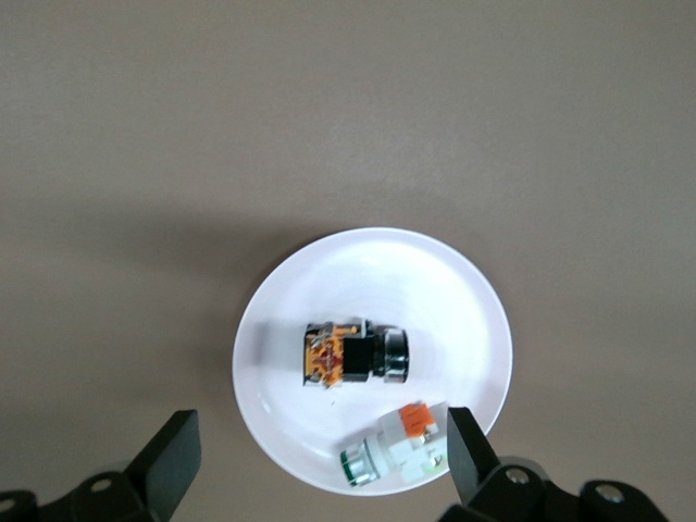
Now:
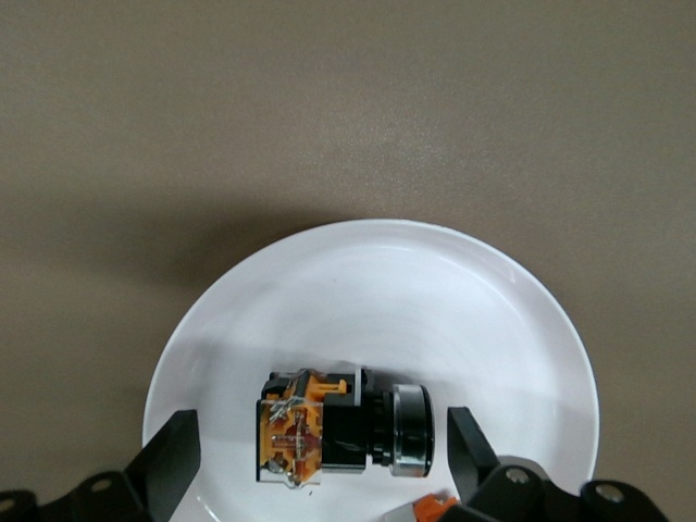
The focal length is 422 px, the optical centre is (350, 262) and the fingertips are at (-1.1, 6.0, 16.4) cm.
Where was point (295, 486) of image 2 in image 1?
[326, 388]
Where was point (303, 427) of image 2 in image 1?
[331, 352]
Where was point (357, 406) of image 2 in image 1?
[363, 338]
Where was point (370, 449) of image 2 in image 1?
[371, 366]
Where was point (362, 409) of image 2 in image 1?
[366, 341]
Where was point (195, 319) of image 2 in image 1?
[263, 290]
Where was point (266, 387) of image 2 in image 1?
[308, 330]
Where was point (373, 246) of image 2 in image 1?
[372, 243]
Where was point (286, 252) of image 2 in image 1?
[318, 249]
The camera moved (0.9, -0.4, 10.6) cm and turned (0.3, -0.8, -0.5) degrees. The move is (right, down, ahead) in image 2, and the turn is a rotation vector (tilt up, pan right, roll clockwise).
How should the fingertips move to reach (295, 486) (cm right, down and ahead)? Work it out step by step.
Same point in image 1: (326, 388)
Lens distortion: small
Without the rotation = (326, 388) rotated by (-0.3, 0.8, 0.5) degrees = (331, 390)
Parallax in y = 390 - 486 = -96 px
Pixels from centre = 390 - 262 = 128 px
Depth = (focal length * move down - pixels from centre * move ahead) / parallax = (422 * (-0.4) - 128 * 10.6) / (-96) = (-168.8 - 1356.8) / (-96) = -1525.6 / (-96) = 15.9 cm
Right of the camera = (x - centre x) * depth / focal length = (295 - 350) * 15.9 / 422 = -2.1 cm
Down from the camera = (y - centre y) * depth / focal length = (486 - 262) * 15.9 / 422 = 8.4 cm
From the fingertips = (right, down, depth) - fingertips = (-2.1, 8.4, 15.9) - (-1.1, 6.0, 16.4) = (-1.0, 2.4, -0.5) cm
Is that point where the fingertips would close? no
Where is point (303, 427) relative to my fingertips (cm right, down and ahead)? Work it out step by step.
Same point in image 1: (331, 352)
Lens distortion: small
Without the rotation = (331, 352) rotated by (-0.3, 0.8, 0.5) degrees = (336, 354)
Parallax in y = 354 - 427 = -73 px
Pixels from centre = 354 - 262 = 92 px
Depth = (focal length * move down - pixels from centre * move ahead) / parallax = (422 * (-0.4) - 92 * 10.6) / (-73) = (-168.8 - 975.2) / (-73) = -1144 / (-73) = 15.7 cm
Right of the camera = (x - centre x) * depth / focal length = (303 - 350) * 15.7 / 422 = -1.7 cm
Down from the camera = (y - centre y) * depth / focal length = (427 - 262) * 15.7 / 422 = 6.1 cm
From the fingertips = (right, down, depth) - fingertips = (-1.7, 6.1, 15.7) - (-1.1, 6.0, 16.4) = (-0.6, 0.1, -0.7) cm
Is that point where the fingertips would close? yes
